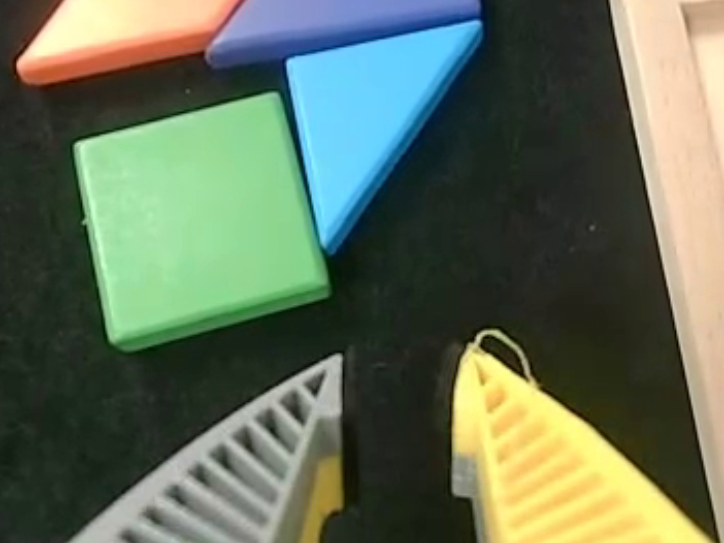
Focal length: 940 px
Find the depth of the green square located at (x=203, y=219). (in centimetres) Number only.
14.7
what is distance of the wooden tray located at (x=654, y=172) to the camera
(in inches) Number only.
6.0
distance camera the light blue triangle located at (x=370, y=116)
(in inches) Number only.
5.9
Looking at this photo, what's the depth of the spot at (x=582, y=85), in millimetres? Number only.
160
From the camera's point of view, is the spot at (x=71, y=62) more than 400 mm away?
No
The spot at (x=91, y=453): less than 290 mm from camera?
Yes
